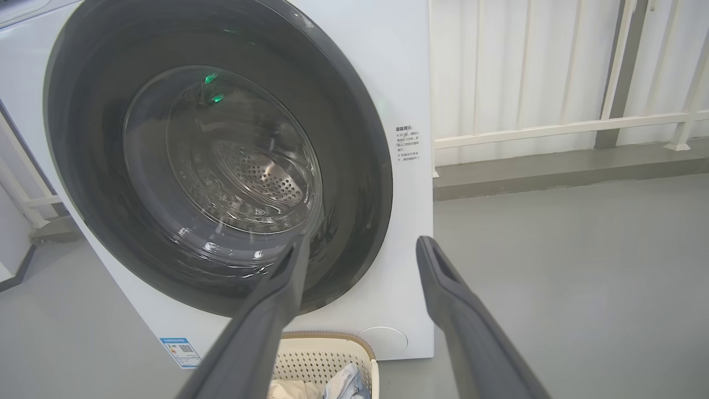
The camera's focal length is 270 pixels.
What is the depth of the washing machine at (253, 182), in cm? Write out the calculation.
Actual span ≈ 57.5 cm
Opposite edges: (53, 184), (431, 181)
Span in pixels = sqrt((431 - 53)^2 + (184 - 181)^2) = 378 px
Depth = focal length * actual span / span in pixels = 270 * 57.5 / 378 = 41.1 cm
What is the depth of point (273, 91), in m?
0.317
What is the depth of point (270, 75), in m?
0.304
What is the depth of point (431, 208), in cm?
39.9
